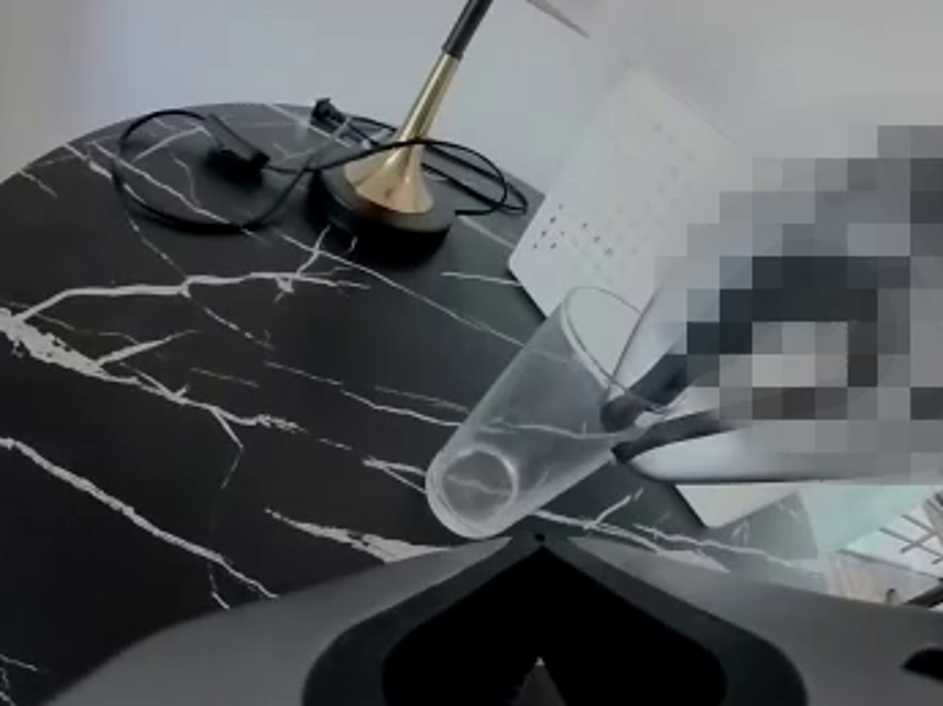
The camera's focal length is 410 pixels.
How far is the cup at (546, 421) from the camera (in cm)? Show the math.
Real size ≈ 4.8 cm
Opposite edges: (499, 380), (597, 467)
Apparent size = sqrt((597 - 499)^2 + (467 - 380)^2) = 131 px
Distance from the camera = focal length * real size / apparent size = 410 * 4.8 / 131 = 15.0 cm
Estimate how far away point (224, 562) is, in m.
0.13
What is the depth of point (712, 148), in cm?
25.8
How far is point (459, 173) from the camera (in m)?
0.51
